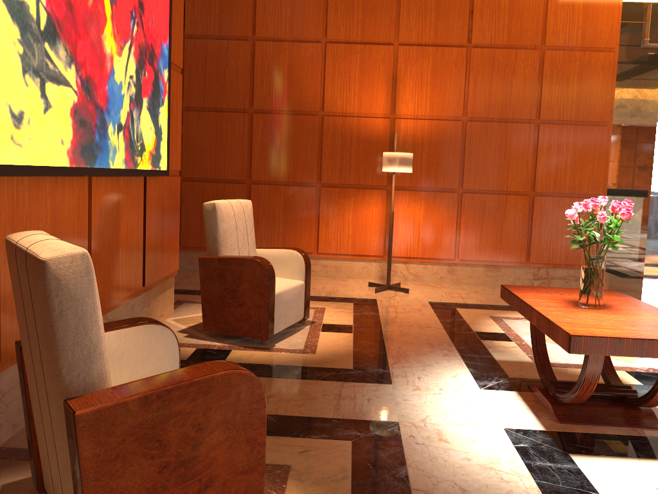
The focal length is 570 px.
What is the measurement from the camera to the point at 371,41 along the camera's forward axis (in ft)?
20.8

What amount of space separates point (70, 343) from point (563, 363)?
3262 mm

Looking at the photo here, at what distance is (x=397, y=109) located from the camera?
6365 mm

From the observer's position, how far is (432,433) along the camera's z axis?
8.73 feet

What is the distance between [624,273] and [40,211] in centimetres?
608

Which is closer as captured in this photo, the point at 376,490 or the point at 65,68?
the point at 376,490

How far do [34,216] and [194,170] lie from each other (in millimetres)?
4082

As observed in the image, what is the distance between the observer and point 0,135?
2.13 metres

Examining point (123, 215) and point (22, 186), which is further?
point (123, 215)

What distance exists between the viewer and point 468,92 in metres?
6.34

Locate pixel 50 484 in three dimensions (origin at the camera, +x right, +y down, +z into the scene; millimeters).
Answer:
(-909, 849, 1858)

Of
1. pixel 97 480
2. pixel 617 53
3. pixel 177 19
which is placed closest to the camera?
pixel 97 480

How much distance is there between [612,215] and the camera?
9.77 ft

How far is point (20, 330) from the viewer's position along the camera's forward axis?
1.85 meters

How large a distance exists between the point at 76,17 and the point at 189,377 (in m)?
1.91

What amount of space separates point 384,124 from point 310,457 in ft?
15.0

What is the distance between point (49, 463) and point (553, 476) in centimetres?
189

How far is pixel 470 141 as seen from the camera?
6363 millimetres

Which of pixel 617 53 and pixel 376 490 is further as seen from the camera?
pixel 617 53

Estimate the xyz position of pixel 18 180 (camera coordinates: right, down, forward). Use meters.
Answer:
(-1.29, -0.18, 2.36)

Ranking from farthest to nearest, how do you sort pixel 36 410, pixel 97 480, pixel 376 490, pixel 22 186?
pixel 22 186 → pixel 376 490 → pixel 36 410 → pixel 97 480

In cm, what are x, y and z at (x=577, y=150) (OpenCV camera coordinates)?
(276, -82, 632)

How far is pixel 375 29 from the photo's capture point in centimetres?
631
